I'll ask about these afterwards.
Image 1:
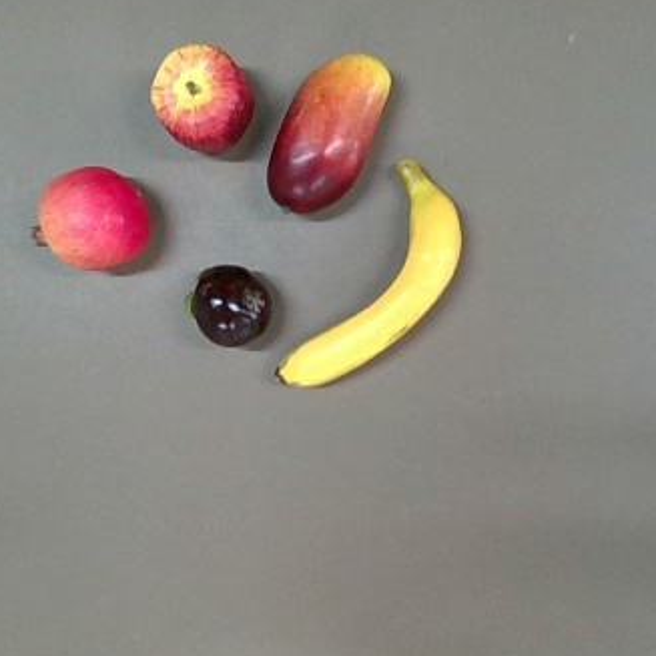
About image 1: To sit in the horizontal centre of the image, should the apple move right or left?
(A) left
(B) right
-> (B)
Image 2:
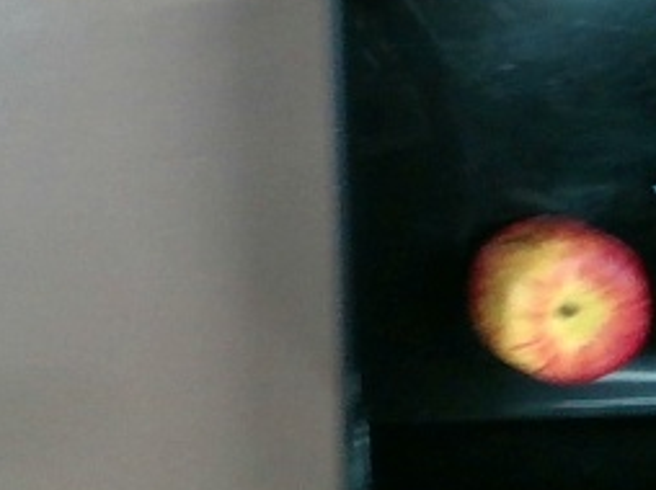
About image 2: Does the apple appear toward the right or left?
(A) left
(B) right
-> (B)
